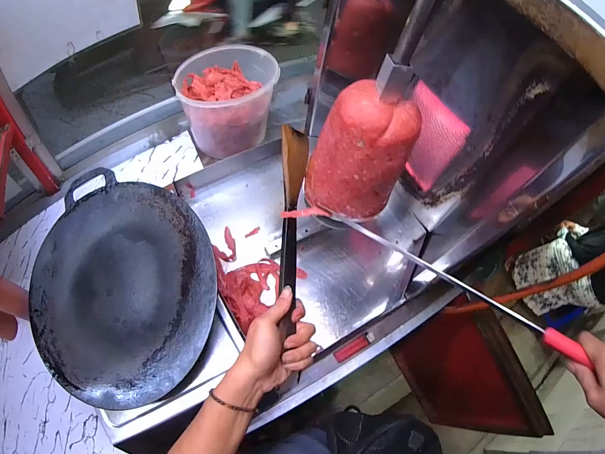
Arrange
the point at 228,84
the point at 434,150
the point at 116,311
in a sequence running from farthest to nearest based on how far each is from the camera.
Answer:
the point at 228,84 > the point at 434,150 > the point at 116,311

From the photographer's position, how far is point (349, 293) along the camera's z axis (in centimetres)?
55.4

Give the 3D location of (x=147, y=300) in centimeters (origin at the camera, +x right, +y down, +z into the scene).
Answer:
(-22.3, 9.8, 40.9)

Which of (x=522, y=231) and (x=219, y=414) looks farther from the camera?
(x=522, y=231)

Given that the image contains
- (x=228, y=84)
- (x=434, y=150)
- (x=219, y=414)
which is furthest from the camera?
(x=228, y=84)

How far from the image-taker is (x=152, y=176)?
67.1cm

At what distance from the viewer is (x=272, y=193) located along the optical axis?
2.045 feet

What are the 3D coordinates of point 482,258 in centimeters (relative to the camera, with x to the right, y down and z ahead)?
(36.2, 6.1, 57.3)

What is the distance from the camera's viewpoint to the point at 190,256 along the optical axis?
1.427ft

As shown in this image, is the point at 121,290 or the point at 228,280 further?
the point at 228,280

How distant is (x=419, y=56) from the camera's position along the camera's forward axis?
15.82 inches

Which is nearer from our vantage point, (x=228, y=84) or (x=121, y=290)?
(x=121, y=290)

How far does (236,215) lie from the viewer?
60.1 centimetres

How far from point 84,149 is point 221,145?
411 millimetres

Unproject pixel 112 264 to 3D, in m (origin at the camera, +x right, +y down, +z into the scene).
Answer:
(-0.294, 0.051, 0.427)

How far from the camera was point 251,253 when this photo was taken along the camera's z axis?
0.563m

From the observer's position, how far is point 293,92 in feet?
2.618

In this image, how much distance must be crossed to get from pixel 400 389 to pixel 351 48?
56.54 inches

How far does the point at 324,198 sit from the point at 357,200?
0.047 metres

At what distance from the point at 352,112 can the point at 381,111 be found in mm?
31

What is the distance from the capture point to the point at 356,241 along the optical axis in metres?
0.593

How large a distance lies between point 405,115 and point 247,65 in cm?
47.5

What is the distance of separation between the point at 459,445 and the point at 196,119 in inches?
72.93
